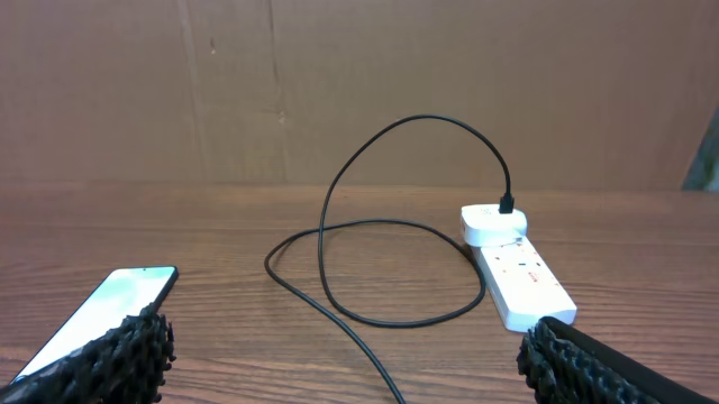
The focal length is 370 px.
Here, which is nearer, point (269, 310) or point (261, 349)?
point (261, 349)

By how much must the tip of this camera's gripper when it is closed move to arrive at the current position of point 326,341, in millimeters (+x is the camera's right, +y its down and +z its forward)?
(-26, 91, 228)

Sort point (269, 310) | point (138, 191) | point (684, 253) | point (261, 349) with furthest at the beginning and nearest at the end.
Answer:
point (138, 191) → point (684, 253) → point (269, 310) → point (261, 349)

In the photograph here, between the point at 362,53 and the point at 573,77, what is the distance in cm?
31.9

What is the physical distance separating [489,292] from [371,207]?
0.764 feet

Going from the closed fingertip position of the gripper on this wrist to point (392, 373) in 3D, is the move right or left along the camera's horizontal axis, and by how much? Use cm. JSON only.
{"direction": "right", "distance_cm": 3.0}

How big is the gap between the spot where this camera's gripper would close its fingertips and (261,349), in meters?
0.255

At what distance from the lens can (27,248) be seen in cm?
47.1

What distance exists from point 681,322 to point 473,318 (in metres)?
0.189

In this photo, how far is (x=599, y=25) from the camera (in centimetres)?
51.1

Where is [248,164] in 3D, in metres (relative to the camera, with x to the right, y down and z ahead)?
(-0.188, -0.064, 0.641)

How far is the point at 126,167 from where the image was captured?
66.2 centimetres

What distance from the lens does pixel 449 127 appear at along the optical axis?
58.7 cm

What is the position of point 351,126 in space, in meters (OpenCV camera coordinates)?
(-0.008, -0.122, 0.600)

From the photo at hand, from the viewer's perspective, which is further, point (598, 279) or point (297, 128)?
point (297, 128)

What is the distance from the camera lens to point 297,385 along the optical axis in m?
0.284

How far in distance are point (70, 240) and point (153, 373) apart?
1.718 feet

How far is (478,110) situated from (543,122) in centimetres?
10.5

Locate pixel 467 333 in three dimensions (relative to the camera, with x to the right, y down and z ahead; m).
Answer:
(0.101, 0.120, 0.328)

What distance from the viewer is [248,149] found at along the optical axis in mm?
630

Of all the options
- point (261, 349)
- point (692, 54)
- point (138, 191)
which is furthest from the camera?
point (138, 191)

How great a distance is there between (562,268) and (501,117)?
0.266 meters

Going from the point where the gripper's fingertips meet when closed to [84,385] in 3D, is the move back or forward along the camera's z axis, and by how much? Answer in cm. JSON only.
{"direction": "back", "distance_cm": 3.1}

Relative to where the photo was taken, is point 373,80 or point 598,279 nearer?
point 598,279

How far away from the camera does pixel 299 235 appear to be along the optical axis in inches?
19.03

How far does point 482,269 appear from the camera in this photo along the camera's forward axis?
398mm

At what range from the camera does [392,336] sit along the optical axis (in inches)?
12.87
